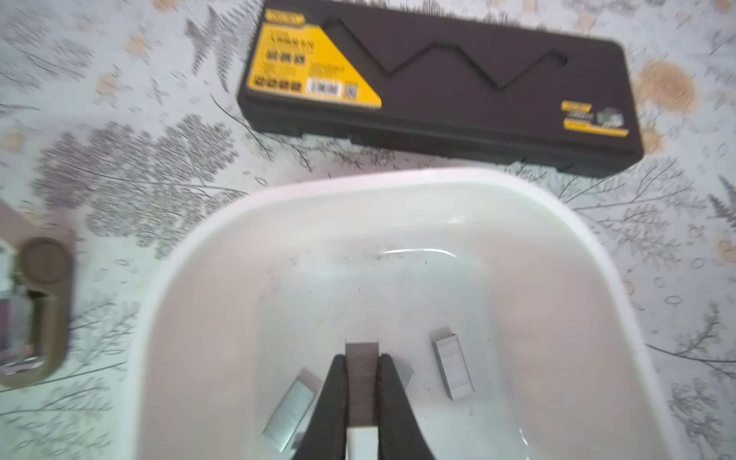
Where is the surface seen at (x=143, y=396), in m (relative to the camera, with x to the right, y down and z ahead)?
(-0.064, 0.047, 0.075)

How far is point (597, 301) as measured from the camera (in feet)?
0.310

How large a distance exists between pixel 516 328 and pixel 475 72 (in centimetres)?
14.4

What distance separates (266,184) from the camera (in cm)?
16.4

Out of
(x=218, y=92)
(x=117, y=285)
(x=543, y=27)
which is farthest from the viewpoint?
(x=543, y=27)

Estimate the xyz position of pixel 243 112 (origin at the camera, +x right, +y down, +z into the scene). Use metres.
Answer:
(-0.073, -0.063, 0.156)

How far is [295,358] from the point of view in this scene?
134 mm

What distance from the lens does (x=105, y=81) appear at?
0.584 ft

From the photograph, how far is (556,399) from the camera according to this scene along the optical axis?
0.386 feet

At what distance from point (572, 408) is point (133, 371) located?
164 millimetres

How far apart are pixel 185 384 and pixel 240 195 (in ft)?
0.331

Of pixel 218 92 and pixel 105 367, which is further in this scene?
pixel 218 92

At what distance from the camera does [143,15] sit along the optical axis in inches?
7.64

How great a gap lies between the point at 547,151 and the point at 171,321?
200 millimetres

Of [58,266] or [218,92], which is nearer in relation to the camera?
[58,266]

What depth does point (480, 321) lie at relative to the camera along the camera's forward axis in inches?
5.66

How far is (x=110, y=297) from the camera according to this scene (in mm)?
142

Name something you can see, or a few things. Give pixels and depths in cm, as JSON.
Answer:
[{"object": "white tray", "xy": [398, 179], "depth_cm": 9.8}]
